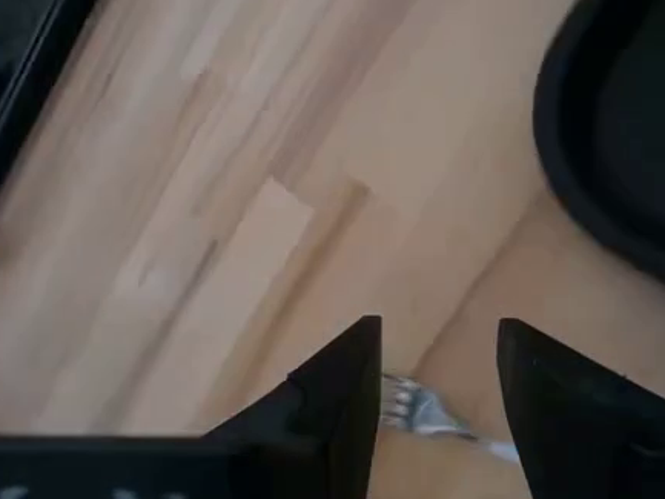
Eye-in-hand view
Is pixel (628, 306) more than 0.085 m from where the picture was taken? yep
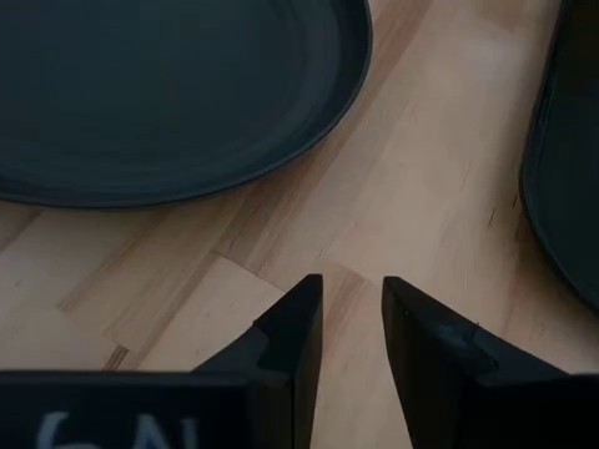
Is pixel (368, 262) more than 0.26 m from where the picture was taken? nope
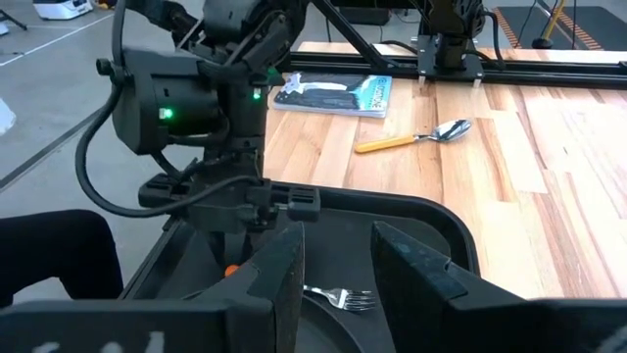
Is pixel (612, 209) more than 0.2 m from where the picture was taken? yep
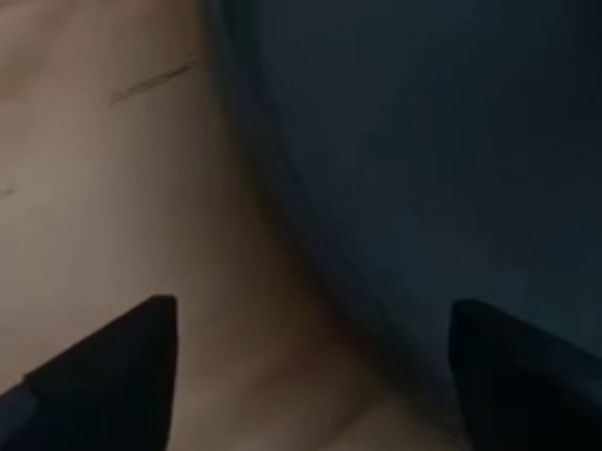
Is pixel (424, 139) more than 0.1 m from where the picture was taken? yep
